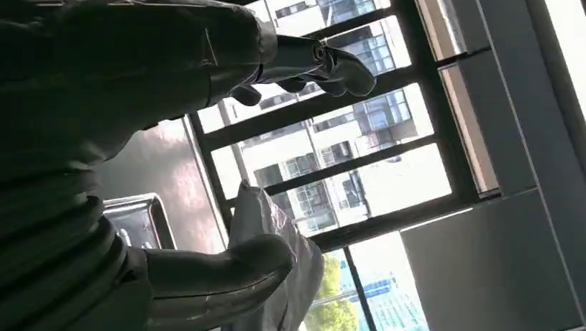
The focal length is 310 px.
lens-to-point [403, 67] distance	265 centimeters.
depth at point [378, 210]	272 centimeters.
point [466, 222] depth	262 centimeters.
range point [487, 107] to point [403, 67]	79 centimeters.
point [378, 201] camera depth	272 centimeters.
